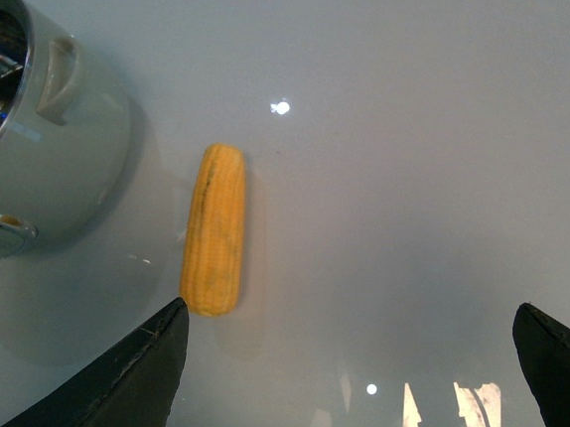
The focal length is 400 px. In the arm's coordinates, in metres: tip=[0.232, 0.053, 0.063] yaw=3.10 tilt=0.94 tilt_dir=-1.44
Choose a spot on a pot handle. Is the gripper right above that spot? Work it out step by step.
Pot handle: pixel (67, 67)
Spot straight below the gripper: (395, 366)
Error right in the picture ≈ -0.248 m
Error up in the picture ≈ 0.227 m
Picture right, in the arm's axes = (cos(yaw), sin(yaw)) = (cos(3.10), sin(3.10)) = (-0.999, 0.042)
Picture up, in the arm's axes = (-sin(yaw), cos(yaw)) = (-0.042, -0.999)
Move = error right × picture right + error up × picture up = -0.248 × (-0.999, 0.042) + 0.227 × (-0.042, -0.999) = (0.238, -0.237) m
Goal = tip + move = (0.232, 0.053) + (0.238, -0.237) = (0.470, -0.184) m
Distance to move = √(0.238² + (-0.237)²) = 0.336 m
Lined up (within 0.02 m)? 0.336 ≥ 0.02, so no
